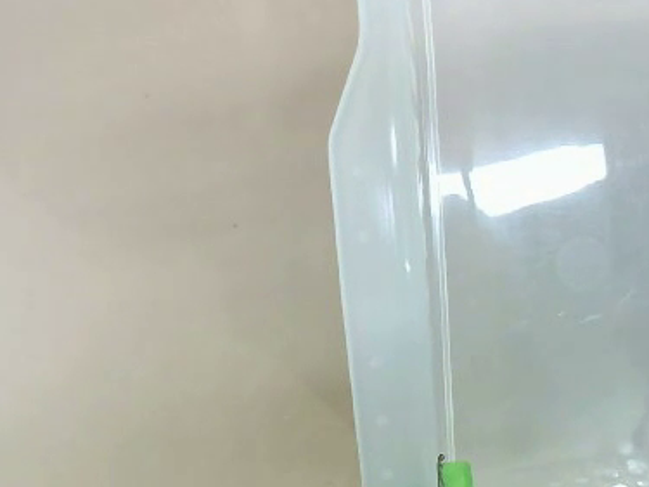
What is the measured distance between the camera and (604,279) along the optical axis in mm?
167

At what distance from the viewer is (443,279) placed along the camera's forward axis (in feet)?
0.56

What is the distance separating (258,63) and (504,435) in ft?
0.45

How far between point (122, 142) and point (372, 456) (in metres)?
0.15

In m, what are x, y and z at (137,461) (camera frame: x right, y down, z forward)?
(-0.076, 0.084, 0.230)

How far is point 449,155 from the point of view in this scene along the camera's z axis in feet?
0.55

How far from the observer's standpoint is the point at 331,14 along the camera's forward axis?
0.608 ft

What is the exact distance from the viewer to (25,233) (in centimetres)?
22.1

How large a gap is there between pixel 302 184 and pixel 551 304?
0.276 feet

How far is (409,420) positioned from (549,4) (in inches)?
4.78

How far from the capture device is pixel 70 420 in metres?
0.23

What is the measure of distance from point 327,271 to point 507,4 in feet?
0.32

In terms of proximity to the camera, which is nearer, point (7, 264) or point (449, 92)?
point (449, 92)

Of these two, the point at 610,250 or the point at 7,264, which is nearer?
the point at 610,250

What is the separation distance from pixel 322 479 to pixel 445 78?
0.468 ft

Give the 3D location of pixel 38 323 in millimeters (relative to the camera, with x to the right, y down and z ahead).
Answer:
(-112, 28, 227)

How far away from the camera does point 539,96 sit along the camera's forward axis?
0.16 metres

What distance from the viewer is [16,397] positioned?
237mm

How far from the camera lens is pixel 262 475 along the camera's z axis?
0.22m

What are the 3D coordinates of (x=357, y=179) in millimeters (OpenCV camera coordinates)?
(5, -10, 95)
